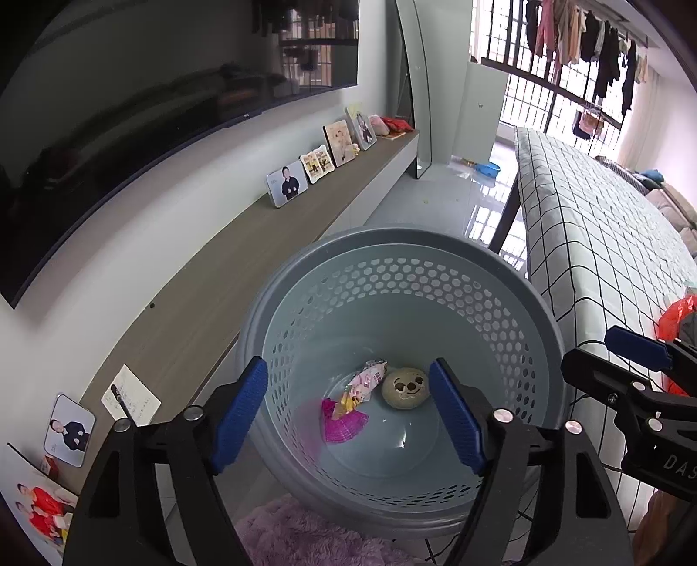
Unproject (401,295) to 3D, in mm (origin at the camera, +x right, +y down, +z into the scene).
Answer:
(63, 5, 315)

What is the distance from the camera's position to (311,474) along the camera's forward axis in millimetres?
131

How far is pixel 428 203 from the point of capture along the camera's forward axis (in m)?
1.584

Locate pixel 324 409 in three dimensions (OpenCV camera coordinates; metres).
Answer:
(-0.035, 0.172, 0.365)

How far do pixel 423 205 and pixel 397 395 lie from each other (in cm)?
144.0

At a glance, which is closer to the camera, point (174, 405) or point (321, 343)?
point (321, 343)

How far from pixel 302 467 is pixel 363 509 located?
0.045 metres

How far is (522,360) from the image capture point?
21.5 cm

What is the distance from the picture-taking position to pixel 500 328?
24.9cm

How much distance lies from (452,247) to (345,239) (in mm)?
109

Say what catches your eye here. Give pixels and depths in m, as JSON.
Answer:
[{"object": "grey basket", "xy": [540, 304], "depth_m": 0.195}]

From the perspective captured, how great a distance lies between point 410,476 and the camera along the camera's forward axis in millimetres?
303

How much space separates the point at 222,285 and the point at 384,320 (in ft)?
1.556

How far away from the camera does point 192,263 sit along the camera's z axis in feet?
2.247

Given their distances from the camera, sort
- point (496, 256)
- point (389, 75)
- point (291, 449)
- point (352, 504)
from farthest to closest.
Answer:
1. point (389, 75)
2. point (496, 256)
3. point (291, 449)
4. point (352, 504)

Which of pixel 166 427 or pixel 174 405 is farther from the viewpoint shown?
pixel 174 405

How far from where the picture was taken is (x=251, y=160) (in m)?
0.769

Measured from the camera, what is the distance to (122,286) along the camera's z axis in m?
0.497
